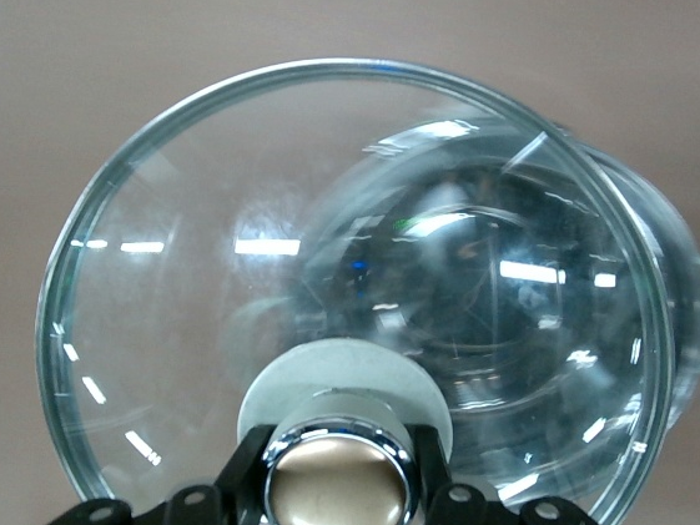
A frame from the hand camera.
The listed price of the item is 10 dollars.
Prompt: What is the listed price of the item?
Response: The listed price of the item is 10 dollars.

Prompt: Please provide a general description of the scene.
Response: A round, transparent glass lid with a metal-trimmed knob is seen from close above, with another clear, rounded glass object visible behind and through it. Bright reflections of lights are scattered across the glass. Black gripper parts appear at the bottom edge, beside the knob.

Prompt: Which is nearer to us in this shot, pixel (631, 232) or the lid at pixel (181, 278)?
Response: The nearer one is pixel (631, 232).

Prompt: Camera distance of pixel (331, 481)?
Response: Somewhere near 4.9 in.

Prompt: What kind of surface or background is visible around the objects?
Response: A plain, brownish-beige surface

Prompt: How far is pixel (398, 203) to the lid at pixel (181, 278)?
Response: 3.6 in or so.

